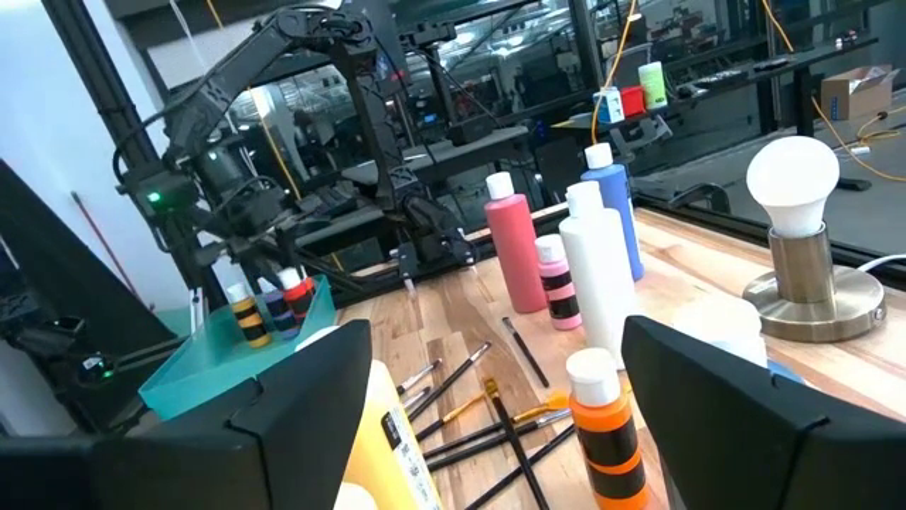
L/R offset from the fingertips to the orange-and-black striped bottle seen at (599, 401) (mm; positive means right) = 63
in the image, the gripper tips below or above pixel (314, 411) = above
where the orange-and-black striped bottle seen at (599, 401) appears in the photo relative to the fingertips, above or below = below
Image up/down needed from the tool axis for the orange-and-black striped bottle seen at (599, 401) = down
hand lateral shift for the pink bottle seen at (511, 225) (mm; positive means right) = 43
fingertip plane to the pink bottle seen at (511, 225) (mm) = 400
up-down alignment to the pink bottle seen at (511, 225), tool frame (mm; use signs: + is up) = -94
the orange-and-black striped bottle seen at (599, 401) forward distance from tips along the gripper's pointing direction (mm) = 109
